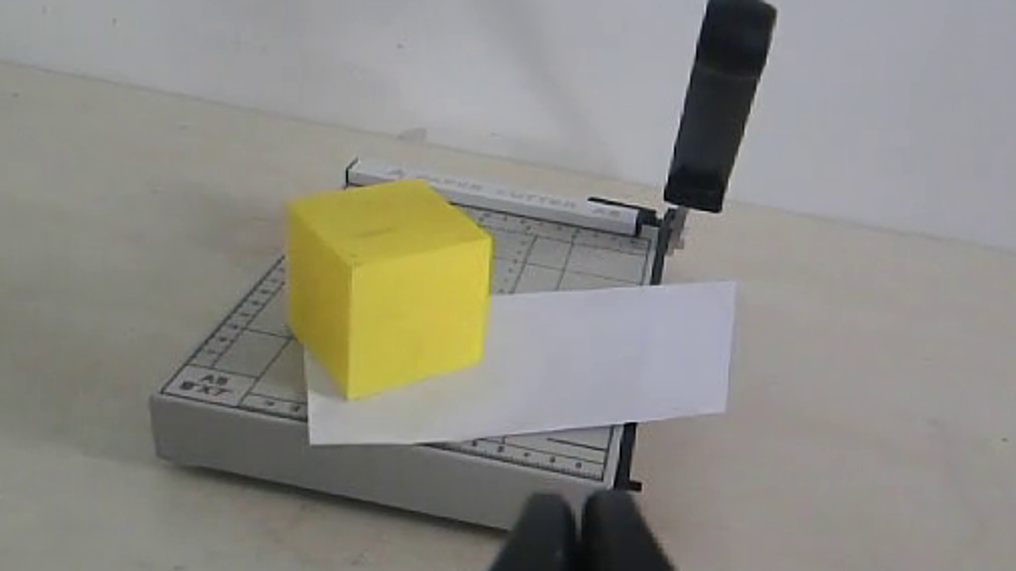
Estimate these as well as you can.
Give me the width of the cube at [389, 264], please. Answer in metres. 0.083
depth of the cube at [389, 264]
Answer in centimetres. 36.2
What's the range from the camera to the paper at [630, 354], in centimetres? 43.2
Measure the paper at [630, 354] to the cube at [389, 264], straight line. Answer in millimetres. 121
